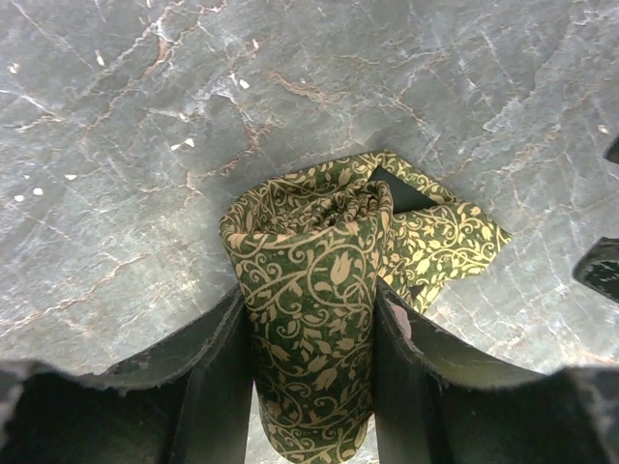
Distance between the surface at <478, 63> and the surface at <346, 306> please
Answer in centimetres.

13.0

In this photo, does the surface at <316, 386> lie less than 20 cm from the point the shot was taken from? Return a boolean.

True

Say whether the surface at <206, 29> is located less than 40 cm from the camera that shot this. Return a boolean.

True

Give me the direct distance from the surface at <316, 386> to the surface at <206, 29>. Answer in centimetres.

13.5

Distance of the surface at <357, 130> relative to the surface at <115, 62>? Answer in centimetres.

9.7

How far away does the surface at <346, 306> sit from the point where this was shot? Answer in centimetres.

11.1

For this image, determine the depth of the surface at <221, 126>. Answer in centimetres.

16.7

